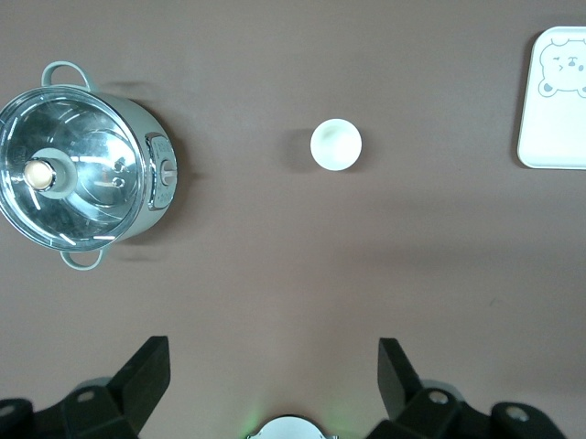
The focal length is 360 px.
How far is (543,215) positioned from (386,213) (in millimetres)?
275

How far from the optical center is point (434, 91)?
1.948ft

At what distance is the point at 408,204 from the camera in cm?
63.3

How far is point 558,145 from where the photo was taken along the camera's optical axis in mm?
594

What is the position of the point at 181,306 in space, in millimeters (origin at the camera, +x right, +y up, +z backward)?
(-224, -164, -695)

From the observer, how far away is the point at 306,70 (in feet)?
1.966

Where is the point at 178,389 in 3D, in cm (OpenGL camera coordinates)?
(-24.4, -34.4, -73.1)

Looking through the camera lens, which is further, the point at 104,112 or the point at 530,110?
the point at 530,110

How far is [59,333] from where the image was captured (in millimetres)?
720

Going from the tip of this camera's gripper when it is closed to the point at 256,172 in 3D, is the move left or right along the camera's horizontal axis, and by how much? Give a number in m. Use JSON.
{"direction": "left", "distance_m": 0.060}

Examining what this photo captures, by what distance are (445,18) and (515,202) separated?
334 mm

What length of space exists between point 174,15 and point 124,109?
0.660 ft

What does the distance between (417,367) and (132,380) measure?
68.3 centimetres

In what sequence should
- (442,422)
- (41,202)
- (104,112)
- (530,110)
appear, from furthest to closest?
1. (530,110)
2. (41,202)
3. (104,112)
4. (442,422)

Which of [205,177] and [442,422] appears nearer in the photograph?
[442,422]

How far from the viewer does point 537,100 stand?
1.913 ft

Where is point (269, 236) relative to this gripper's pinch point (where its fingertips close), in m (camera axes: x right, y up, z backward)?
(-0.038, 0.038, -0.493)

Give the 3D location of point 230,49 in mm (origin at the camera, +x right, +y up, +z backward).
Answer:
(-111, 295, -599)

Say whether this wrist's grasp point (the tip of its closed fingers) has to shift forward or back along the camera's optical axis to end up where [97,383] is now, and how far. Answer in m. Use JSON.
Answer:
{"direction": "back", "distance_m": 0.051}

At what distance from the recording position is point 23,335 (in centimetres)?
72.5

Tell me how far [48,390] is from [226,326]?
0.420 m

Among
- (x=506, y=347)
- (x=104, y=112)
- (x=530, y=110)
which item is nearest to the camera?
(x=104, y=112)

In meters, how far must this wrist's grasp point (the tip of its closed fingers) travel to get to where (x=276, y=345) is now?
0.564

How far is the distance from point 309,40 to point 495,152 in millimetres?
371

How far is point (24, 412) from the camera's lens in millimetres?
100

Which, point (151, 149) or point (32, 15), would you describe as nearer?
point (151, 149)

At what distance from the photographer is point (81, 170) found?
1.971 feet
